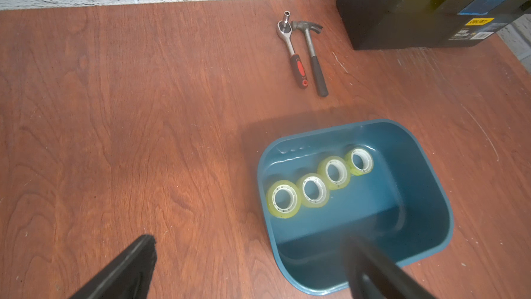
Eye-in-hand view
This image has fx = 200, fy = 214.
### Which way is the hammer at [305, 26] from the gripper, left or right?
right

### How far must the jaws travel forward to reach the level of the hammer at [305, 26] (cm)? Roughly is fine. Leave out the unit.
40

